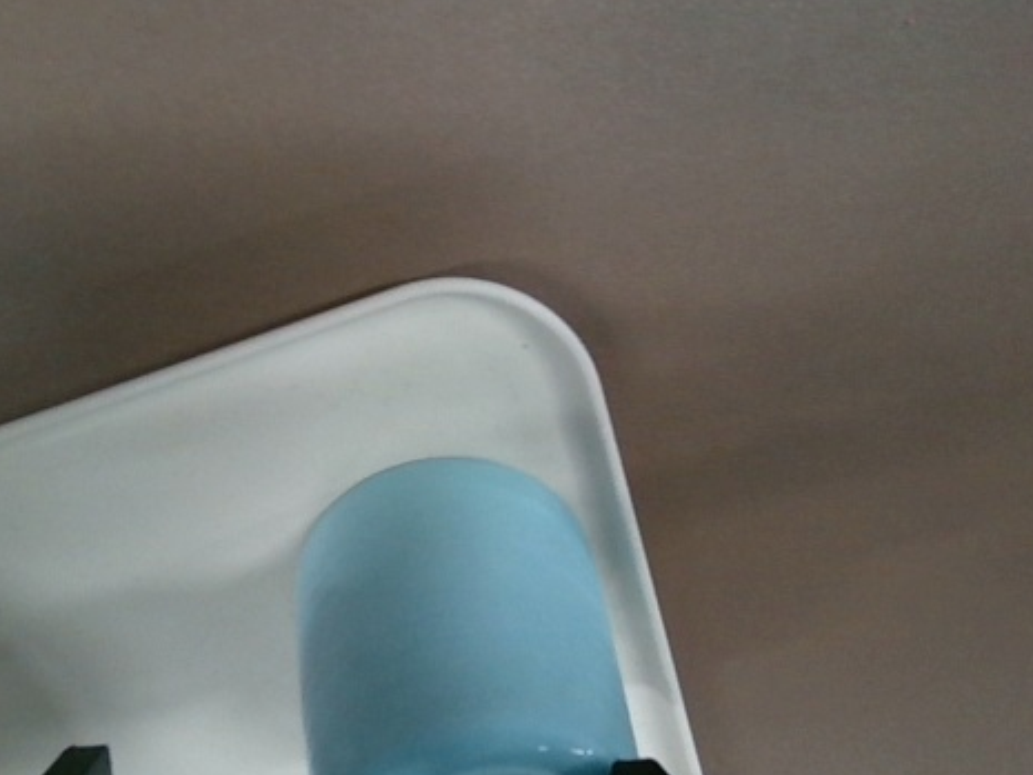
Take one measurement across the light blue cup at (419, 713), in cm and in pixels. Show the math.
Physical size ≈ 6.0 cm
Edges: (305, 725), (623, 694)
Apparent size = √((623 − 305)² + (725 − 694)²) = 320 px
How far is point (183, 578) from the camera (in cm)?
21.1
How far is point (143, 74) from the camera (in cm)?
17.0
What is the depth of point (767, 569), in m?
0.223
